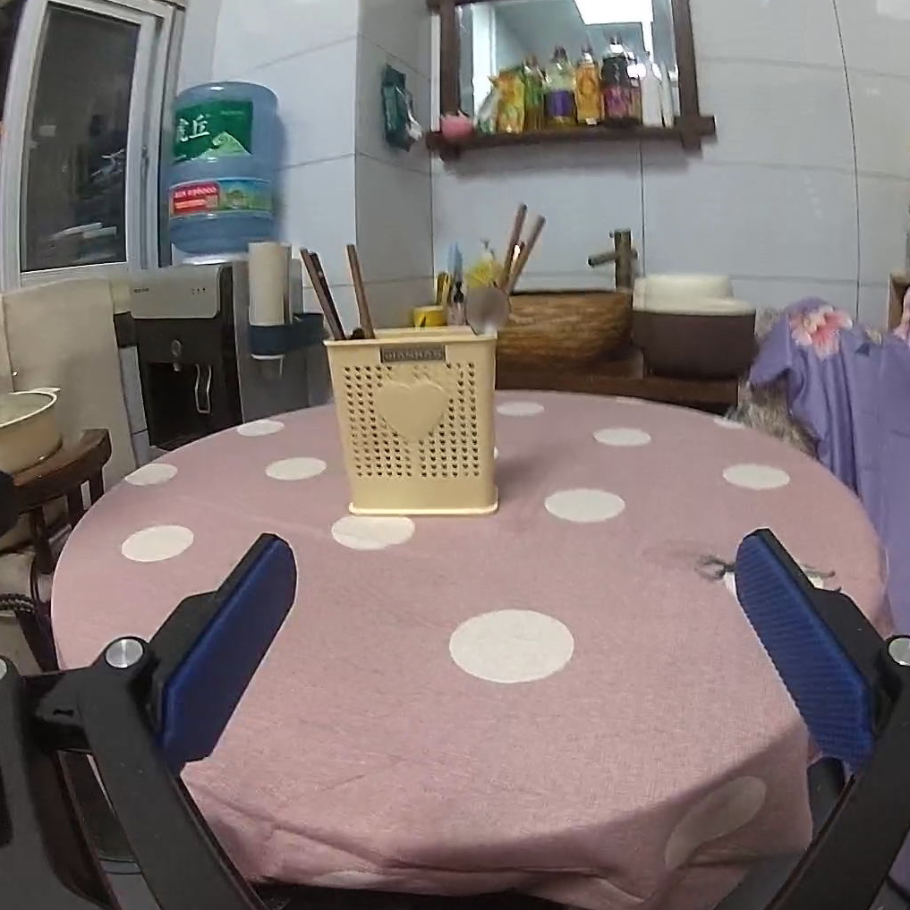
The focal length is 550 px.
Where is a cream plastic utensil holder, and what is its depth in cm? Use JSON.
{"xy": [412, 393], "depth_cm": 43.9}
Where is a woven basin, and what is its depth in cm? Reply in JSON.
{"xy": [556, 328], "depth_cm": 106.0}
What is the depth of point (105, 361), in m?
0.988
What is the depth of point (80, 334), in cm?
91.7
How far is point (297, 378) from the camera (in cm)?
121.9
